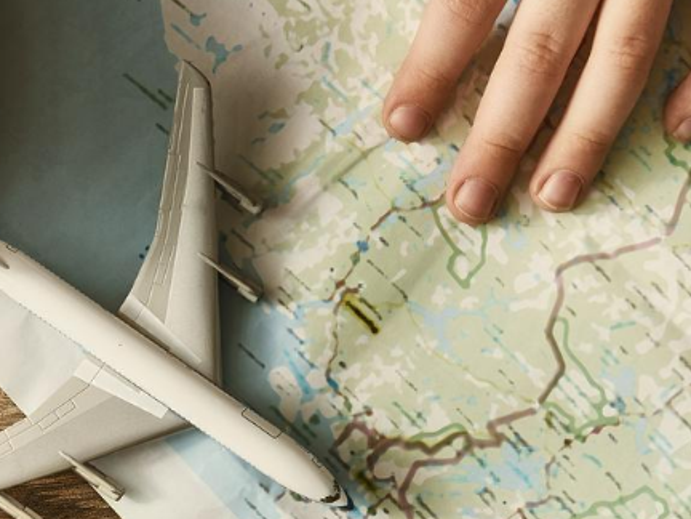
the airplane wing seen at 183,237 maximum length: 6 cm.
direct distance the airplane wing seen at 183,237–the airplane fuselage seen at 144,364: 3 cm.
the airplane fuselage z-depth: 40 cm.
